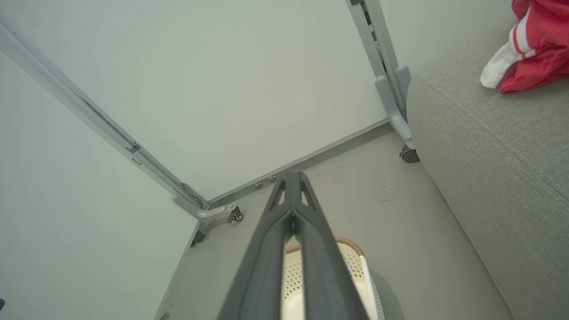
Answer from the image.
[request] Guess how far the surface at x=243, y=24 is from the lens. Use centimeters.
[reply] 66.2 cm
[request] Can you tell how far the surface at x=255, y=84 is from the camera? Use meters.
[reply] 0.765 m
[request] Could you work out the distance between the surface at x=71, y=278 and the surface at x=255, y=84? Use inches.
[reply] 30.5 in
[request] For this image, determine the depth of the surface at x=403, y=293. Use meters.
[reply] 0.459 m
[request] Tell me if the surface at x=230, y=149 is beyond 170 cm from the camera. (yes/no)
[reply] no
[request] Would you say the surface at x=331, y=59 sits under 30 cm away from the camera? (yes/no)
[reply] no
